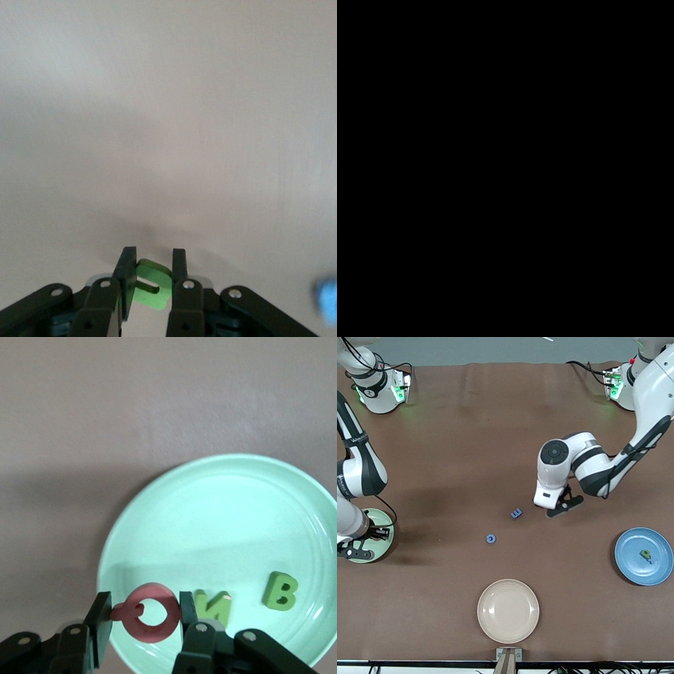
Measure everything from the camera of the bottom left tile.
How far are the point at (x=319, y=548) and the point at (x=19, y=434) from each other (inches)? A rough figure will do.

10 in.

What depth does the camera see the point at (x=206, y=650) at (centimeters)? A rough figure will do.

10 cm.

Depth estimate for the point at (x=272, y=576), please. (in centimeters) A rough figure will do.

23 cm.

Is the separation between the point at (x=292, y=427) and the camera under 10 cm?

No.

